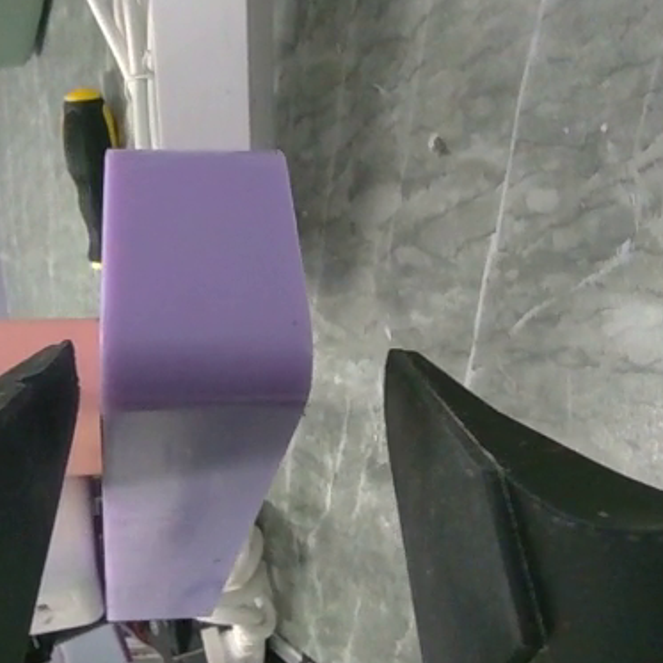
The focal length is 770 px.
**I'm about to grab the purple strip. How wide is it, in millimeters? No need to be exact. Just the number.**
32

